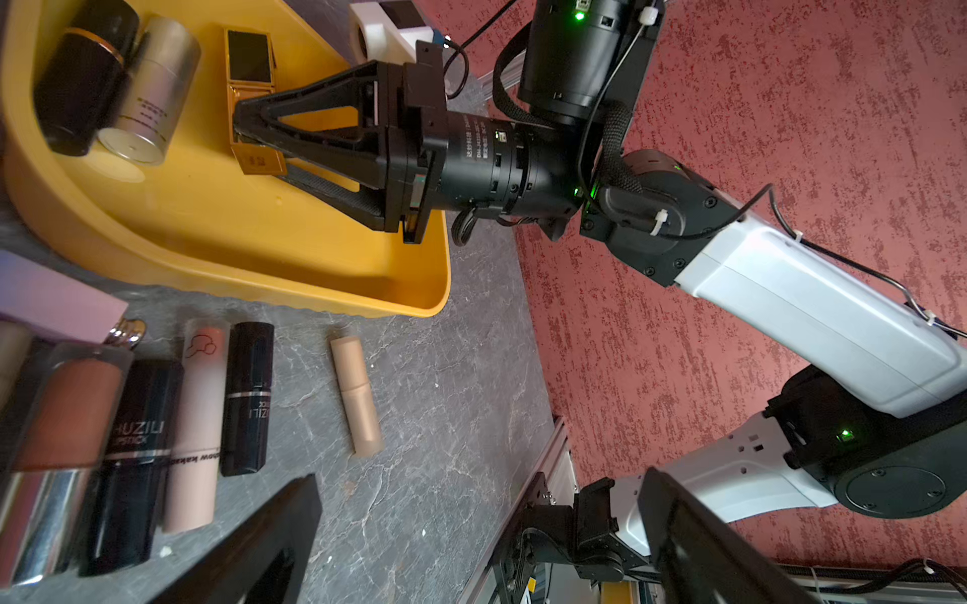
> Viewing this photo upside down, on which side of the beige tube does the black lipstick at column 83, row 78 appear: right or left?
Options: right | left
right
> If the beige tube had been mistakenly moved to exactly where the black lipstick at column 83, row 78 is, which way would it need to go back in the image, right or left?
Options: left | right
right
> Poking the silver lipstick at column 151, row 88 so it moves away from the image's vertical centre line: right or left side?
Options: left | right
right
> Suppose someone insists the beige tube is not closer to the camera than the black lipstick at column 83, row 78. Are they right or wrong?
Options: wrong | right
right
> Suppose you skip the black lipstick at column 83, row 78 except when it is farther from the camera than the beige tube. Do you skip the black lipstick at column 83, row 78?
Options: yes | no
yes
